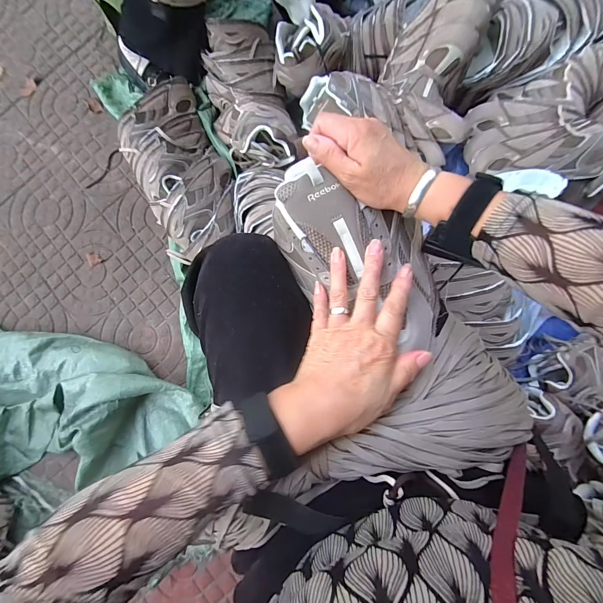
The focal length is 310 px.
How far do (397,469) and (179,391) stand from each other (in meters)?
0.650

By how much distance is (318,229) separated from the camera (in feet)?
1.000

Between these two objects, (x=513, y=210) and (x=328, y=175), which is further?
(x=328, y=175)

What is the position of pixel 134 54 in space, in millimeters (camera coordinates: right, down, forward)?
(-456, -674, 856)

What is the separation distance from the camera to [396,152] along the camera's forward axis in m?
0.274

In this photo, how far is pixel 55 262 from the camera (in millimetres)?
936

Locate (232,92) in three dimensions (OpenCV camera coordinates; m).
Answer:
(-0.164, -0.496, 0.746)

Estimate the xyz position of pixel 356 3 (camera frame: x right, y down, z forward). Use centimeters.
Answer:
(15.1, -82.3, 86.8)

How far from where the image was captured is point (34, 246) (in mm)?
947

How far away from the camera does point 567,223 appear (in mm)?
220

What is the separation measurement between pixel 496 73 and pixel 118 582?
3.371ft

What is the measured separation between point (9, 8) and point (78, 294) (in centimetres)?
93.4

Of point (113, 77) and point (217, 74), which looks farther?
point (113, 77)

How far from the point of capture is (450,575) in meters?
0.173

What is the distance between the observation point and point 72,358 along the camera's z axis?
2.732ft

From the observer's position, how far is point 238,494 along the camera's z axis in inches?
8.50

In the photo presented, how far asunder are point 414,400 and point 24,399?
1.112 m

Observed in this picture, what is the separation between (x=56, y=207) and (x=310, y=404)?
108.9cm

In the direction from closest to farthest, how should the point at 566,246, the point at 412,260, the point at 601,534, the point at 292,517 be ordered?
the point at 566,246 → the point at 292,517 → the point at 412,260 → the point at 601,534

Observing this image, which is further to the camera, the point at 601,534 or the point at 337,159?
the point at 601,534

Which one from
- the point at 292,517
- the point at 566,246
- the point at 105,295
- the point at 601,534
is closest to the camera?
the point at 566,246

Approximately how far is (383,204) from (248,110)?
1.804 feet

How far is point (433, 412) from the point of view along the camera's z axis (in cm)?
29.3
